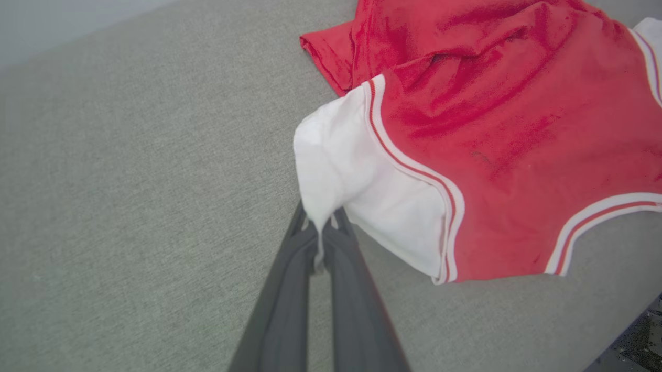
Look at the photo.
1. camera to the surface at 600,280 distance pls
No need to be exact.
7 inches
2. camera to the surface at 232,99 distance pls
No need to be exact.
9 inches
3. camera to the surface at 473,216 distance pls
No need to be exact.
7 inches
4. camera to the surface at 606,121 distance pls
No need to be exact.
8 inches
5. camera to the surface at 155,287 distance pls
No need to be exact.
7 inches
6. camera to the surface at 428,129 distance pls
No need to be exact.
8 inches
